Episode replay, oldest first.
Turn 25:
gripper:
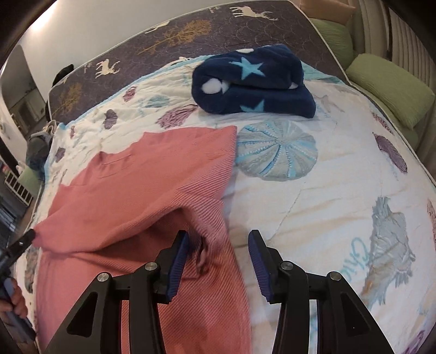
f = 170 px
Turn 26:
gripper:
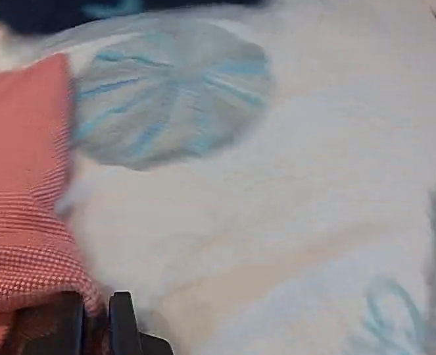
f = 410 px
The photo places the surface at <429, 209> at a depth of 14.5 cm.
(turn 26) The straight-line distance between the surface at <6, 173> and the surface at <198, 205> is 8.1 cm.
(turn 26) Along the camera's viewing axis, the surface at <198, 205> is 14.9 cm out.
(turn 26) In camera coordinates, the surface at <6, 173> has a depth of 15.2 cm.
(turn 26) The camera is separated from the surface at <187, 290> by 12.6 cm.
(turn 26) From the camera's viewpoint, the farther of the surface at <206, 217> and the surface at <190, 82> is the surface at <190, 82>.
